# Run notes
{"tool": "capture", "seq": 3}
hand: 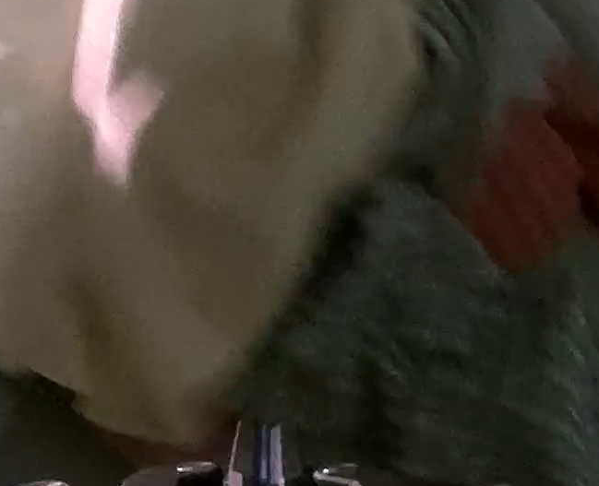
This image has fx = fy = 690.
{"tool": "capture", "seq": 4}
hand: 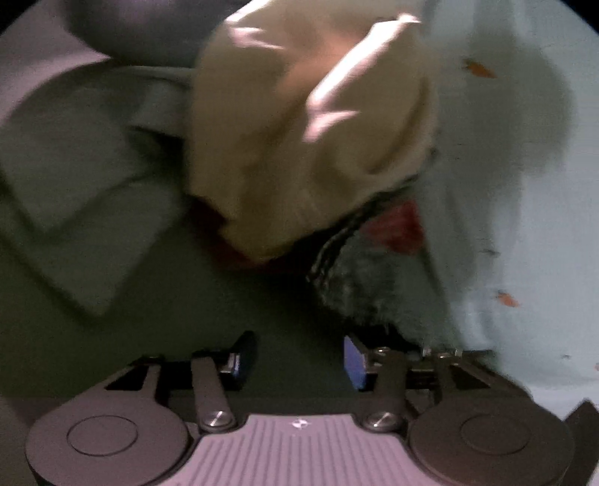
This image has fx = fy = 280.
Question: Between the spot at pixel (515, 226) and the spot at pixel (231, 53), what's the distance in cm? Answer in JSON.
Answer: {"answer_cm": 57.8}

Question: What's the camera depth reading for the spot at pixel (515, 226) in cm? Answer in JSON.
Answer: {"answer_cm": 44.7}

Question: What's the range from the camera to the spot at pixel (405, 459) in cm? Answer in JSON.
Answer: {"answer_cm": 4.5}

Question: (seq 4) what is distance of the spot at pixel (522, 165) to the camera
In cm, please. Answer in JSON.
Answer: {"answer_cm": 39.3}

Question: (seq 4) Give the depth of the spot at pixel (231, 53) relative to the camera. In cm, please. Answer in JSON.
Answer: {"answer_cm": 12.5}

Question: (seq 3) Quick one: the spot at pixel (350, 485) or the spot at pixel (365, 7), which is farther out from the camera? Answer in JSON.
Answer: {"answer": "spot at pixel (365, 7)"}

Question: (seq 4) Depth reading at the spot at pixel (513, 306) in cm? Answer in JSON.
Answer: {"answer_cm": 50.8}

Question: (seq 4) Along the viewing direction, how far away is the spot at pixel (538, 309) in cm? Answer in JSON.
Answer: {"answer_cm": 47.6}

